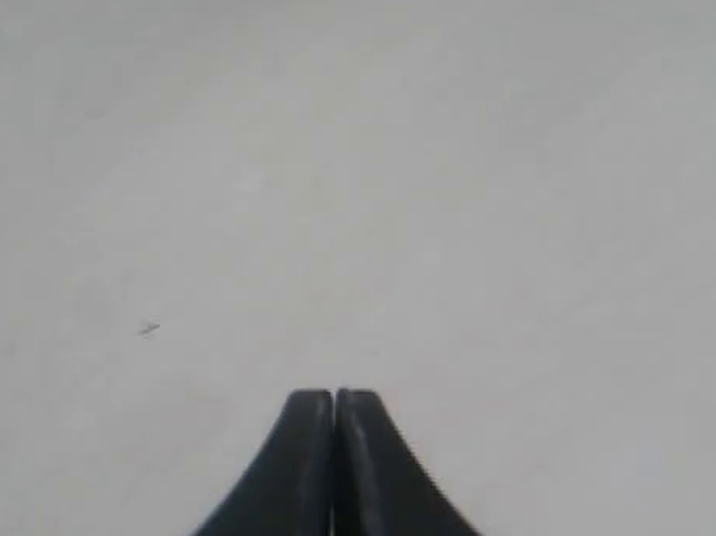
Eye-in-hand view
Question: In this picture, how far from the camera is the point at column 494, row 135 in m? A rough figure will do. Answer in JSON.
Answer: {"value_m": 0.36}

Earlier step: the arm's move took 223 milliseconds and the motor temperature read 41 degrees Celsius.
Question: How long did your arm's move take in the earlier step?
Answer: The arm's move took 223 milliseconds.

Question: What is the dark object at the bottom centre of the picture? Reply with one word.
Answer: Gripper

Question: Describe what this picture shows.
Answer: A pair of dark gripper fingers points over a plain, pale grey surface that is almost empty apart from a small dark mark on the left.

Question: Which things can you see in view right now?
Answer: I can see my dark gripper fingers, a pale grey surface and a small dark mark on it.

